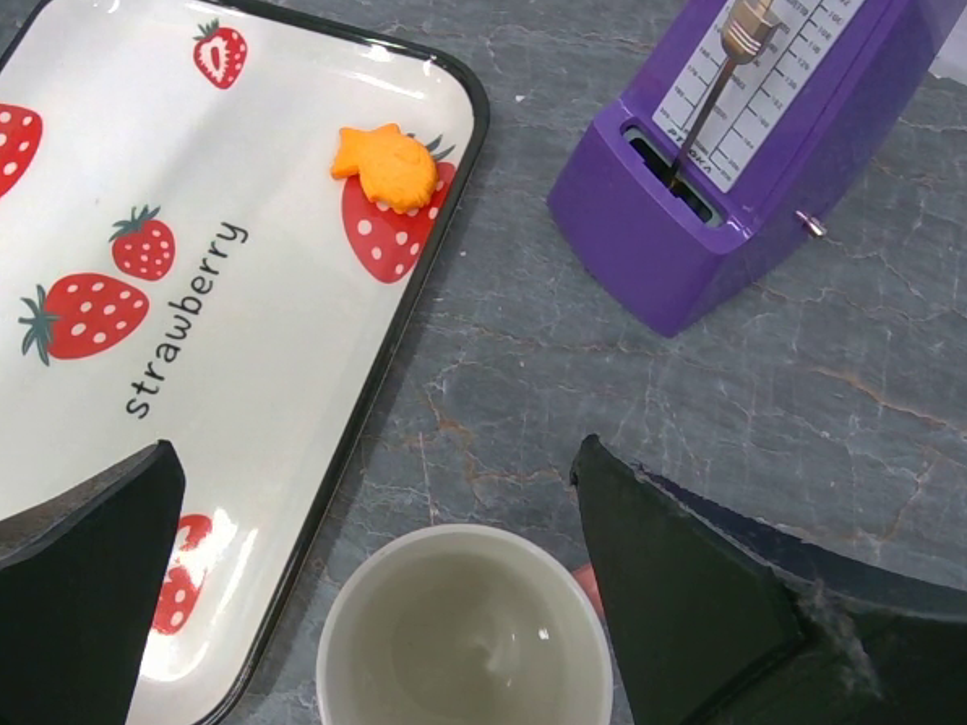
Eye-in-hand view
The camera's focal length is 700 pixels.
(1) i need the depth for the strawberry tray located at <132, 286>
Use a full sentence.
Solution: In camera coordinates, the strawberry tray located at <132, 286> has a depth of 34.8 centimeters.
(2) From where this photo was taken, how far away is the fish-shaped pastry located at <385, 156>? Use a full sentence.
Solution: Seen from the camera, the fish-shaped pastry located at <385, 156> lies at a depth of 34.1 centimeters.
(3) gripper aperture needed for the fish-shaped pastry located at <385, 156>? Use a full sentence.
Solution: The fish-shaped pastry located at <385, 156> measures 3.6 centimeters across.
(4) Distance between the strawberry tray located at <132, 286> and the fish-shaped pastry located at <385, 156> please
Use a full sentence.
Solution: The distance from the strawberry tray located at <132, 286> to the fish-shaped pastry located at <385, 156> is 14.0 centimeters.
